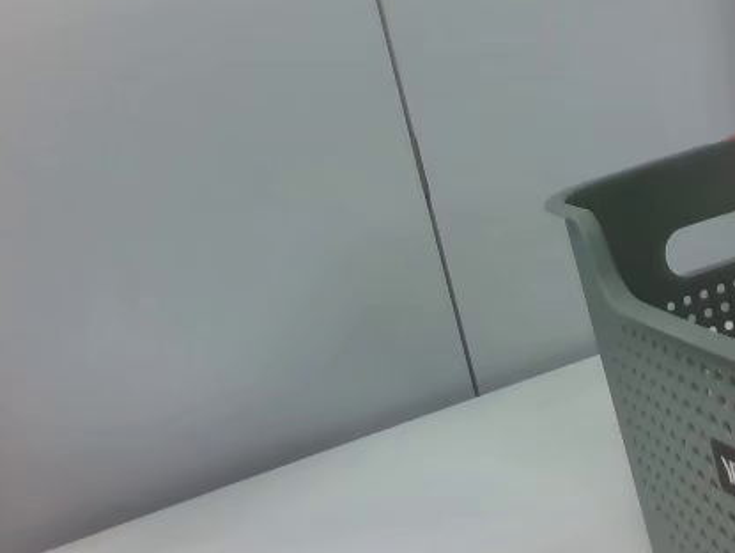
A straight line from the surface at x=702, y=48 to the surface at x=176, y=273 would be 456 mm long.
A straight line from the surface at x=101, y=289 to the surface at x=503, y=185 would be 320 mm long.
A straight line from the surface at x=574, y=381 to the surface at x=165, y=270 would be 323 mm long.
